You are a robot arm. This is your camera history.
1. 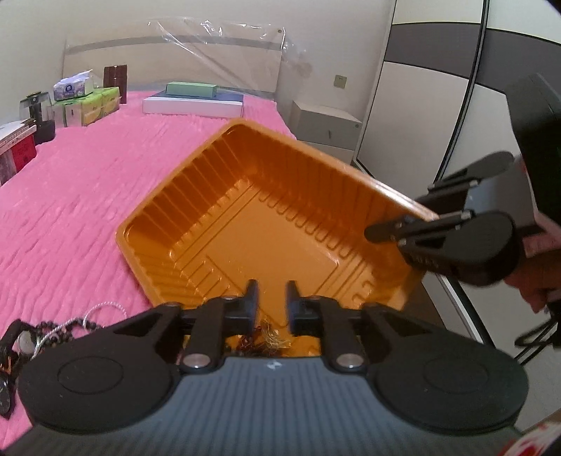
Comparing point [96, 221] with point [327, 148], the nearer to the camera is point [96, 221].
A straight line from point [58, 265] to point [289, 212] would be 0.286 m long.
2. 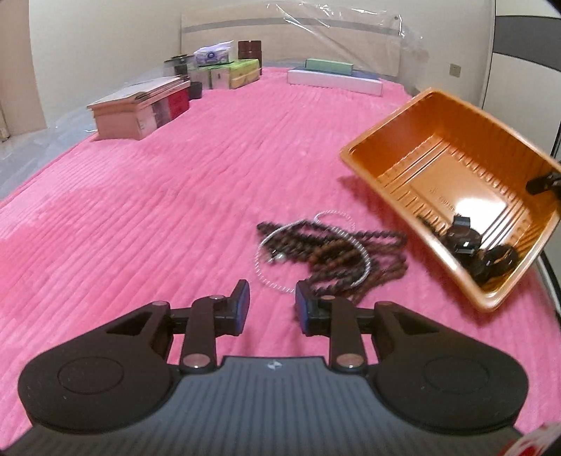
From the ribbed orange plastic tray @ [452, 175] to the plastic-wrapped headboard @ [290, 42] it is 1.560 m.
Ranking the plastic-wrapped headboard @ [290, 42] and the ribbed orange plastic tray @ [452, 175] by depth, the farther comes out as the plastic-wrapped headboard.
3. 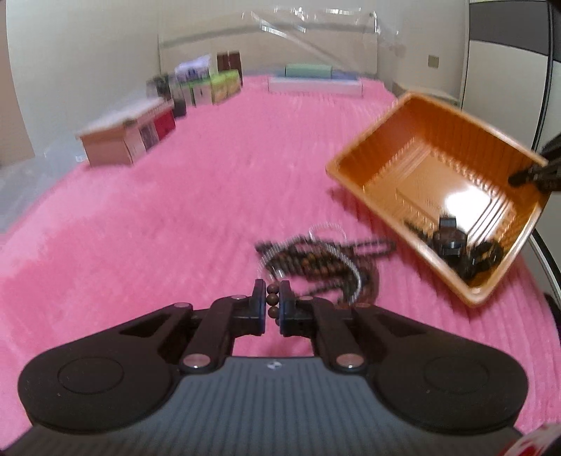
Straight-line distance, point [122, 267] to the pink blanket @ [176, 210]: 0.114 m.
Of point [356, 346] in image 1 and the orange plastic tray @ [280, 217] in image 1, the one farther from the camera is the orange plastic tray @ [280, 217] in image 1.
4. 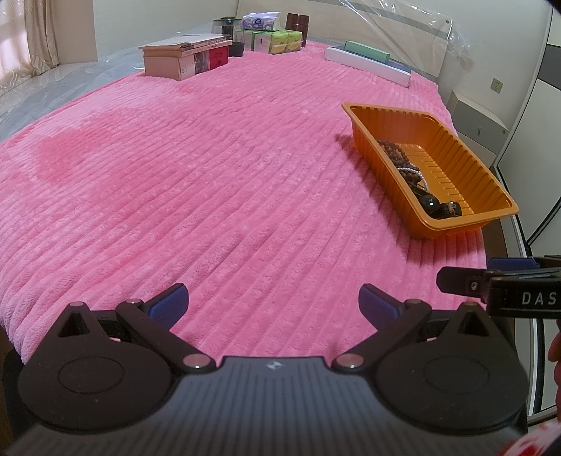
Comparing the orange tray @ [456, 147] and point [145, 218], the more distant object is the orange tray @ [456, 147].
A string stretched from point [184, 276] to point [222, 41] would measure 0.707 m.
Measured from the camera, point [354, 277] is 0.227 m away.
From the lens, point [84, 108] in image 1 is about 0.578 m away.
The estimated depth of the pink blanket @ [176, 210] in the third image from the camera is 0.351 m.
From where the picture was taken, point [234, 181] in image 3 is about 0.401 m away.
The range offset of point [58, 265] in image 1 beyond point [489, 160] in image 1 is 0.085 m.
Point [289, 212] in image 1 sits 0.284 m from the camera.
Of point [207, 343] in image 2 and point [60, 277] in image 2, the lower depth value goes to point [207, 343] in image 2.
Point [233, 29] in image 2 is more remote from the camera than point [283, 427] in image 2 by 1.379 m.
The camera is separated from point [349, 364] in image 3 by 0.057 m.
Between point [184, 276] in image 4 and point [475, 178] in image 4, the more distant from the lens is point [475, 178] in image 4.
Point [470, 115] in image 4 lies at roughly 1.116 m from the camera.
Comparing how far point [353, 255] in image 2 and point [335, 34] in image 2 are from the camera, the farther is point [335, 34] in image 2.
